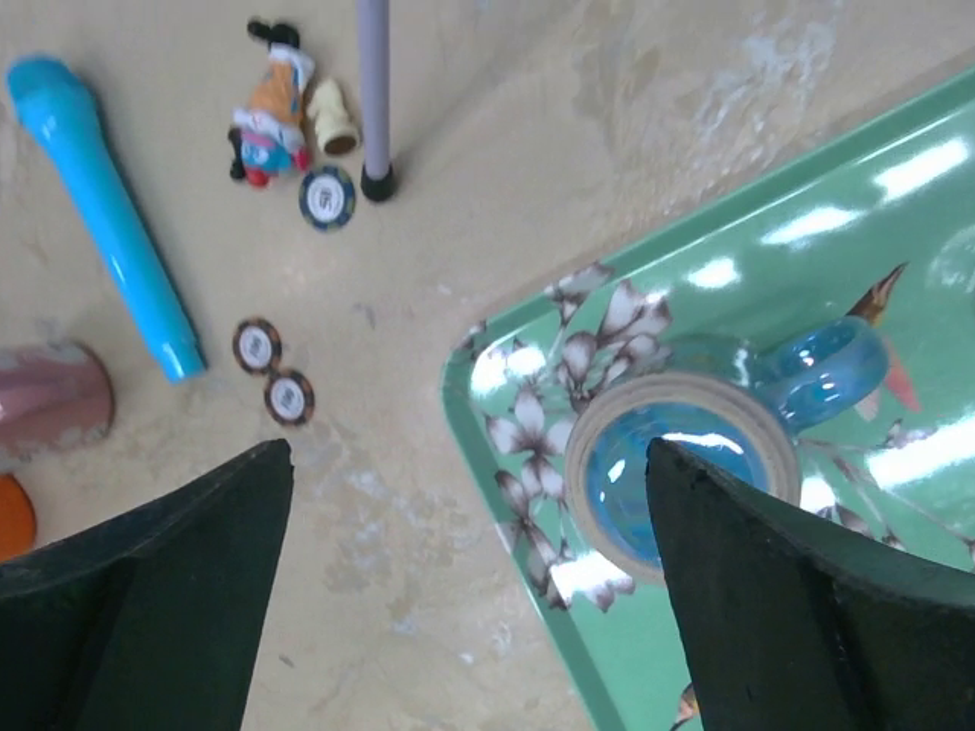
Poking the blue mug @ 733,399 so it moves toward the image's vertical centre line: left or right side?
Right

Is a small rightward camera yaw a good way to centre the tray @ 858,235?
Yes

Which way should the blue mug slide to get closer to the centre of the photo, right or left?
Left

Suppose the handle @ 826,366 gets bumped leftward in the photo. Does that move it toward the centre?
Yes

Which side of the image centre is crowded by the handle, left or right?
Right

